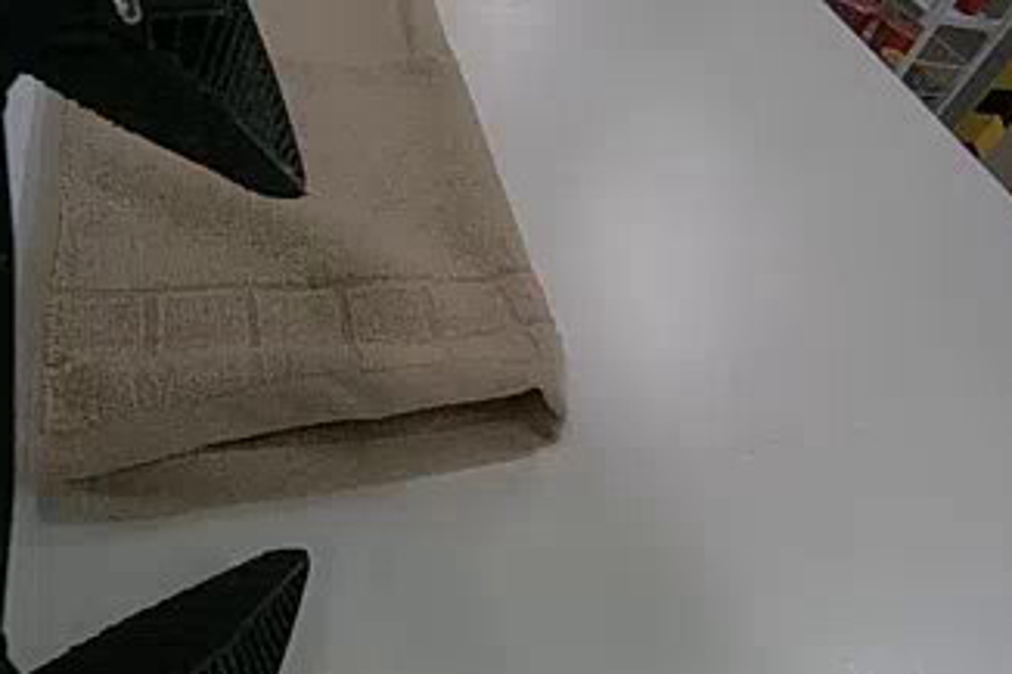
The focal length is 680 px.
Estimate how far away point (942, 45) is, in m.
1.763
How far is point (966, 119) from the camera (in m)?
2.141
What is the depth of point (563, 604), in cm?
20.8
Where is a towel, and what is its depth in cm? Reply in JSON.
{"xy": [299, 349], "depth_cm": 22.1}
